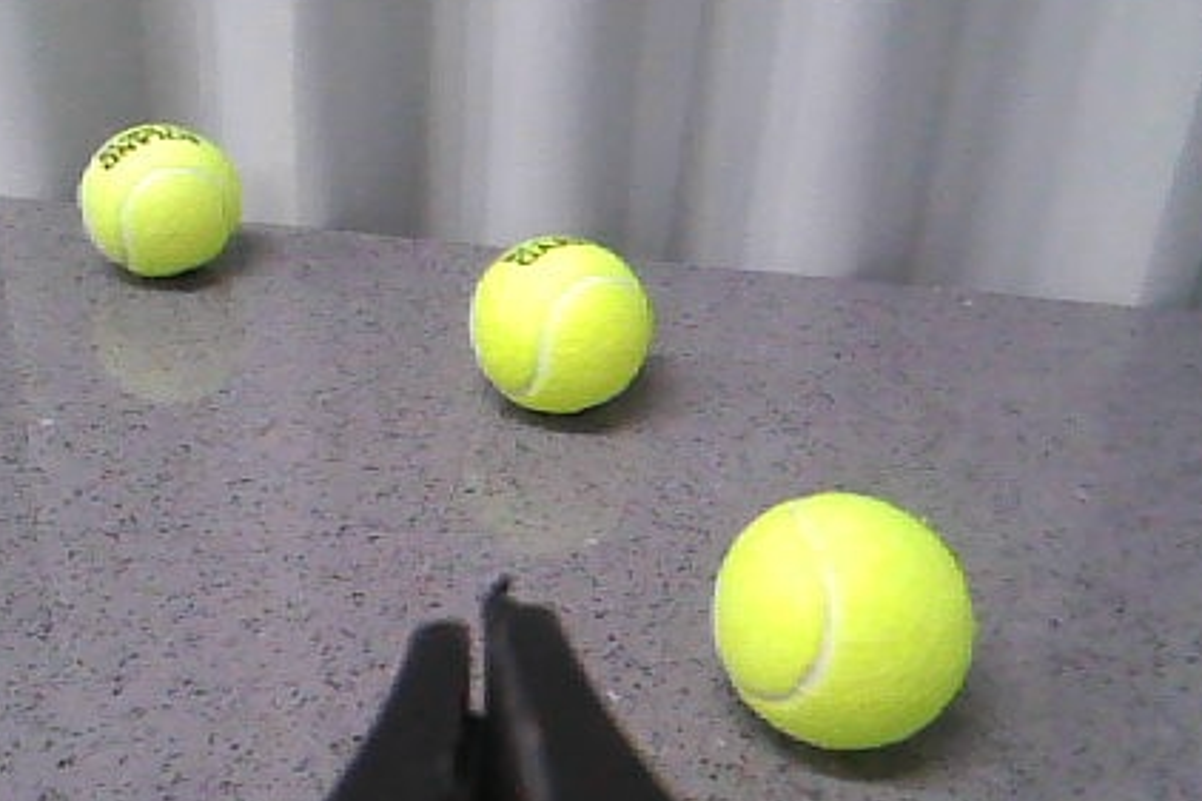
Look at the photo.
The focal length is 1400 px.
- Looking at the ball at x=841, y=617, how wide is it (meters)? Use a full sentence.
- In reality, the ball at x=841, y=617 is 0.066 meters wide.
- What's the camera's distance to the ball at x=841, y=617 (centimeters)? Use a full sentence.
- In this image, the depth of the ball at x=841, y=617 is roughly 35.0 centimeters.
